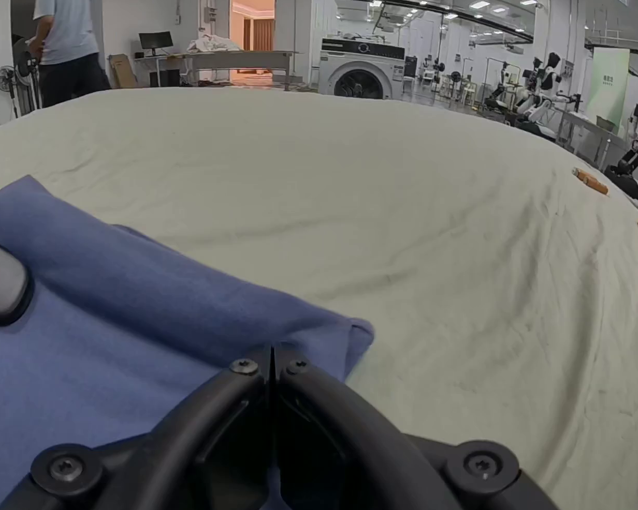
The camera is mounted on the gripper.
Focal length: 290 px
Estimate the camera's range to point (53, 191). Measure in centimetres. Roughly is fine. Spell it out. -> Twenty-four centimetres.
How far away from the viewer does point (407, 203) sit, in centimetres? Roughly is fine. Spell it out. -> Twenty-nine centimetres.
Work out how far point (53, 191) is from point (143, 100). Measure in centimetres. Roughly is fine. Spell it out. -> Sixty-six centimetres.
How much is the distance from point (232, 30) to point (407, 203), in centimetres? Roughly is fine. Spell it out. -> Seven hundred sixty-six centimetres.
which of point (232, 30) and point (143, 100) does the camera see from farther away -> Point (232, 30).
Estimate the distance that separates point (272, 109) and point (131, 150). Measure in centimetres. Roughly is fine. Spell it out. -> Thirty-seven centimetres.
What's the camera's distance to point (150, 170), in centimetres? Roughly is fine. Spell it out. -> Thirty centimetres.
